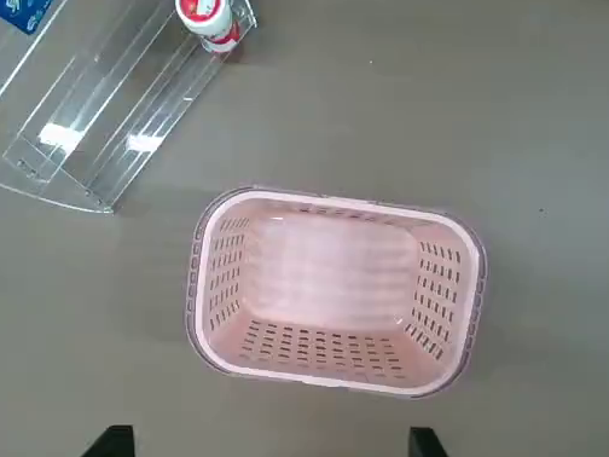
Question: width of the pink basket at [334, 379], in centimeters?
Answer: Roughly 19.7 centimeters.

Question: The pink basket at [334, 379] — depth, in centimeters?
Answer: Roughly 50.3 centimeters from the viewpoint.

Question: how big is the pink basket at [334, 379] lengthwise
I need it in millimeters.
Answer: Best guess, 302 millimeters.

